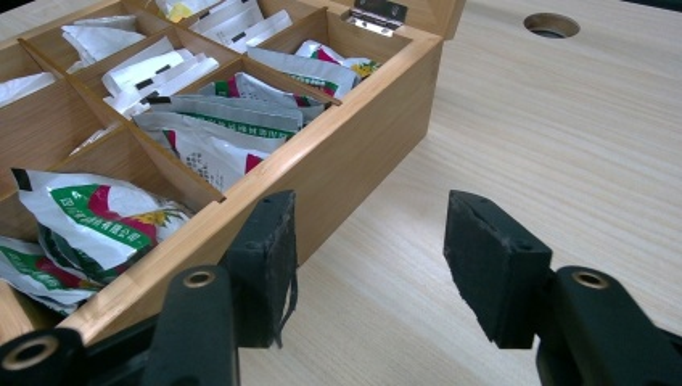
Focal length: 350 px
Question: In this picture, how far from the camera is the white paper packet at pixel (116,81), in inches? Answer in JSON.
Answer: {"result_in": 8.0}

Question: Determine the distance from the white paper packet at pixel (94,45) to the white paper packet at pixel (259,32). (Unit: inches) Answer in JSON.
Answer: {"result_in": 3.9}

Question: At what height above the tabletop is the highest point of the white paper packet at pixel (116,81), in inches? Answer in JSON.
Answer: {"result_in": 2.7}

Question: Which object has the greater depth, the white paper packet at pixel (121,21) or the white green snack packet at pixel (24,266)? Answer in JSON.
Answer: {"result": "white paper packet"}

